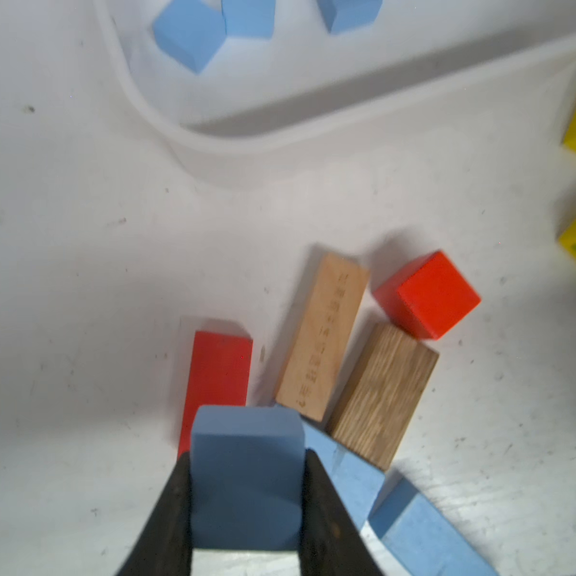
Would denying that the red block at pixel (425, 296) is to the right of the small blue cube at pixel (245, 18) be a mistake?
yes
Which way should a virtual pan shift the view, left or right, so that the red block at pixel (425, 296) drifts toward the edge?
left
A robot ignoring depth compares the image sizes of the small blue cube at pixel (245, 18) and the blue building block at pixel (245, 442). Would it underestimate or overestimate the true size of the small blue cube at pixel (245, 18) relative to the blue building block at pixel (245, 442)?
underestimate
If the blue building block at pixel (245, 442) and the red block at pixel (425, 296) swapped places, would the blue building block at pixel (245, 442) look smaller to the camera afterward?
yes
